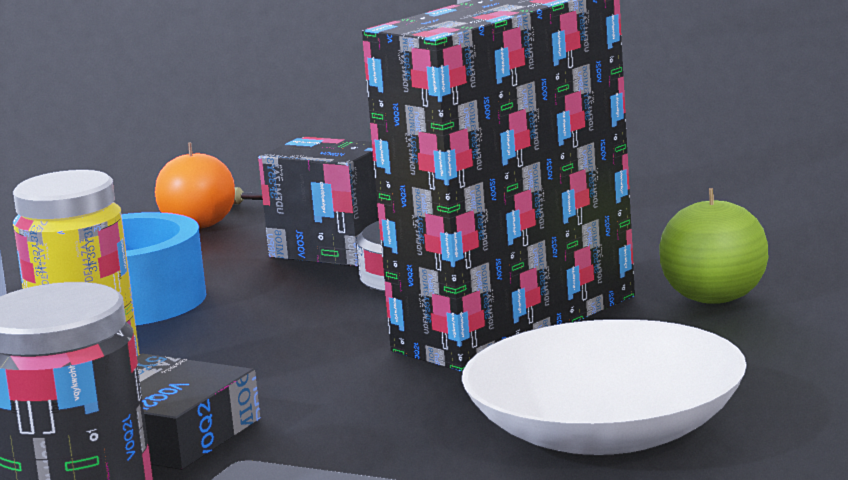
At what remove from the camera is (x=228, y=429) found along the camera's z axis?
3.902 feet

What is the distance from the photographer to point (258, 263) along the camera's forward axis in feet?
4.92

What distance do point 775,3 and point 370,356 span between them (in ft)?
3.43

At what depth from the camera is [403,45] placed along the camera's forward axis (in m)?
1.22

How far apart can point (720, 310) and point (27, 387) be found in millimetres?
473

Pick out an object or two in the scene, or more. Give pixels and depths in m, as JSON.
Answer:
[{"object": "box", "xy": [318, 199], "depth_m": 1.472}]

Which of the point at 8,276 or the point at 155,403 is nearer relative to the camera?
the point at 155,403

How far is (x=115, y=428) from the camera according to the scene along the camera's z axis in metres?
1.08

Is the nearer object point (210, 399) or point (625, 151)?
point (210, 399)

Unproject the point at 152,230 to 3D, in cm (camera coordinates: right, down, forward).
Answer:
(-18.8, -0.7, 146.1)

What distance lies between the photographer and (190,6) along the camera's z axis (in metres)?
2.46

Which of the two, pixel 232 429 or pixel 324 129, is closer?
pixel 232 429

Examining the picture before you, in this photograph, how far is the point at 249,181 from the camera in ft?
5.61

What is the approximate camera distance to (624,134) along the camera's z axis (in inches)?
52.50

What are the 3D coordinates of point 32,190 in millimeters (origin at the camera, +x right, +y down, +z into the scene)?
(-226, -29, 1219)

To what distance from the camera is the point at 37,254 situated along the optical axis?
3.981ft

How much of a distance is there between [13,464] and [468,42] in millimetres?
359

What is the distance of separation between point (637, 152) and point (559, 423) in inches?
25.35
